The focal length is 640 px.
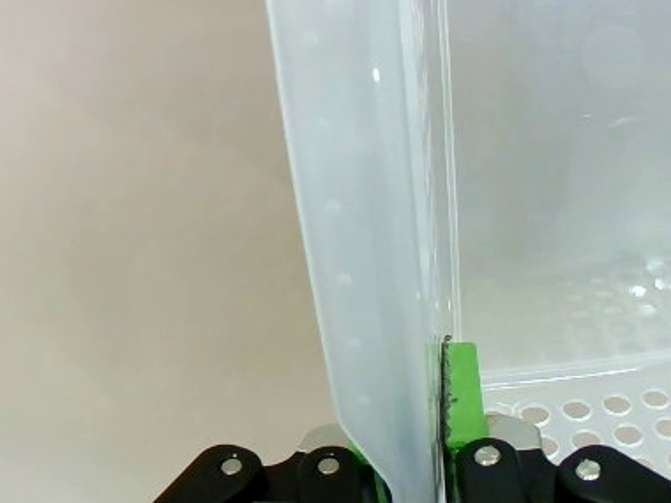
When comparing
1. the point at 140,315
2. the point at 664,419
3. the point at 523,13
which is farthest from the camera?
the point at 140,315

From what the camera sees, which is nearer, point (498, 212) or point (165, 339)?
point (498, 212)

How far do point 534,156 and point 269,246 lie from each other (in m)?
0.087

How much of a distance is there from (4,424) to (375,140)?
296 mm

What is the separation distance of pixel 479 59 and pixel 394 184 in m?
0.114

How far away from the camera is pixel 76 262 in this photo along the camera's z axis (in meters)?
0.220

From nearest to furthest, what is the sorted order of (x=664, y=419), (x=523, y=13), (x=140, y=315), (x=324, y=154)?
(x=324, y=154)
(x=523, y=13)
(x=664, y=419)
(x=140, y=315)

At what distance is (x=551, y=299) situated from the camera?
0.212 m

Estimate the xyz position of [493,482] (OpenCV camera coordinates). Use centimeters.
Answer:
(2.3, 3.5, 9.0)

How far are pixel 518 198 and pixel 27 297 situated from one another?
7.42 inches

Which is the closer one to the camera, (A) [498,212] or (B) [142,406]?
(A) [498,212]

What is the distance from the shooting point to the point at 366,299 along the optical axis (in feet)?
0.268

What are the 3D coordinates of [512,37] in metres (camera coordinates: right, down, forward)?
(0.050, -0.061, 0.170)

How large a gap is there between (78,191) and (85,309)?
0.168 feet

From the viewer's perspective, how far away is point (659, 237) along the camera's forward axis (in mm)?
196

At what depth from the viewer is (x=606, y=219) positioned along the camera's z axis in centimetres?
19.5

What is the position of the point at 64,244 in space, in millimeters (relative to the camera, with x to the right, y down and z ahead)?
(-98, -1, 217)

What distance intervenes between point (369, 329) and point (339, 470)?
29 mm

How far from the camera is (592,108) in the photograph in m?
0.177

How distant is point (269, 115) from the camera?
17.7cm

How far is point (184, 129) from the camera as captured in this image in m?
0.184

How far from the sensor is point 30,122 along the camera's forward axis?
193 millimetres

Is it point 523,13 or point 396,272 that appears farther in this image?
point 523,13
